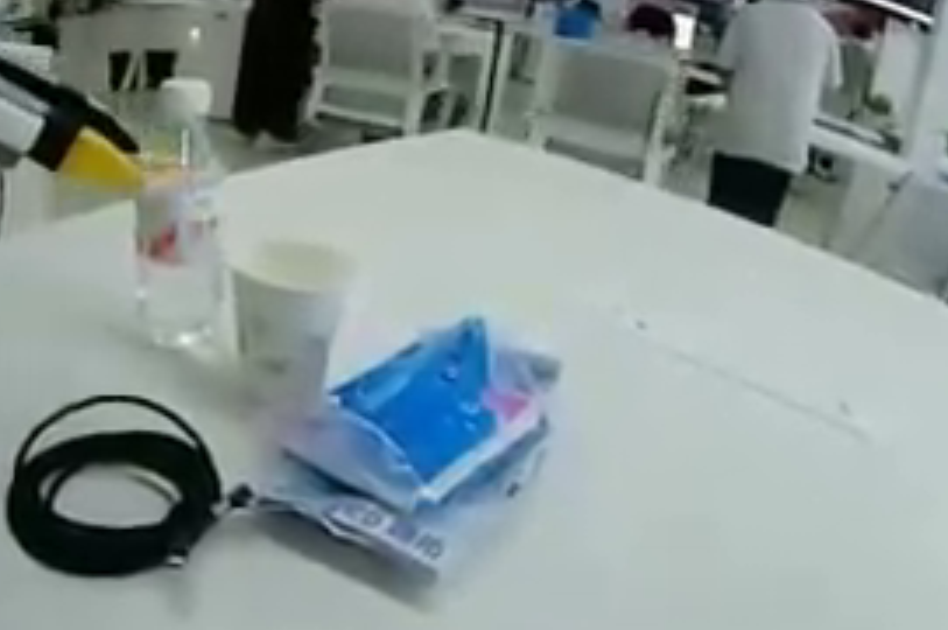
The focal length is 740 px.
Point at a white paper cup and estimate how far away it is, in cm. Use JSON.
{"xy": [288, 281], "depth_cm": 42.6}
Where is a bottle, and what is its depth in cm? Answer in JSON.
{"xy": [180, 222], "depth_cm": 44.1}
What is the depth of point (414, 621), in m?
0.316
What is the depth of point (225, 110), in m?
4.207
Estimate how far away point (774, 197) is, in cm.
247.6
